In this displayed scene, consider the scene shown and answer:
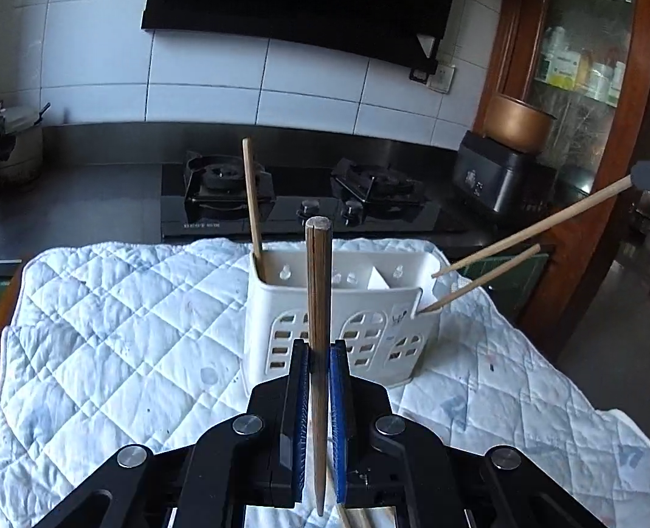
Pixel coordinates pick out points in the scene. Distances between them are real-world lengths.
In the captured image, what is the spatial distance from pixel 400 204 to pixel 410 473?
37.94 inches

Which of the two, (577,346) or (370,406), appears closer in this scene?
(370,406)

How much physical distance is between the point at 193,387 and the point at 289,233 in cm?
43.5

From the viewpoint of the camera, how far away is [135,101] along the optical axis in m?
0.87

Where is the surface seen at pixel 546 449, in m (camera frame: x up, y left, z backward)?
(-0.218, -0.258, -0.342)

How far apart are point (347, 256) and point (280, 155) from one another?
2.692 feet

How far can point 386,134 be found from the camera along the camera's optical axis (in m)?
1.23

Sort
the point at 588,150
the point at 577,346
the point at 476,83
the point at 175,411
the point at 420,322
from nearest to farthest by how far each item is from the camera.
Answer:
the point at 175,411, the point at 420,322, the point at 588,150, the point at 476,83, the point at 577,346

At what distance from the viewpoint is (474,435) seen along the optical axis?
35.9 centimetres

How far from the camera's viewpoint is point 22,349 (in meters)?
0.31

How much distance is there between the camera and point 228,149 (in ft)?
3.38

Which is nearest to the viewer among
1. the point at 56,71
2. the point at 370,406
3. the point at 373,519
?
the point at 370,406

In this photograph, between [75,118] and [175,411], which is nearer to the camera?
[175,411]

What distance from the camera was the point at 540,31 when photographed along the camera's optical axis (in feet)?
3.26

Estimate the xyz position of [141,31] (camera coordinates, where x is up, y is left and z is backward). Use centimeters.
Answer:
(61.6, 48.6, -76.9)

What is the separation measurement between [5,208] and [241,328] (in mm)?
643

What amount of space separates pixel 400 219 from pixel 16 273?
825 millimetres

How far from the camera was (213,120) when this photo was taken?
990 millimetres

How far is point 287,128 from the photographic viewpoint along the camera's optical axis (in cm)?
106.6

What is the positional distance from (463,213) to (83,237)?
97.7 centimetres

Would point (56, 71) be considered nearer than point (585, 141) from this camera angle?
Yes

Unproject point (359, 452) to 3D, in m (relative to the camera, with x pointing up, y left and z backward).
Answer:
(-0.042, -0.008, -0.075)

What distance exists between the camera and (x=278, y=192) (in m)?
0.91
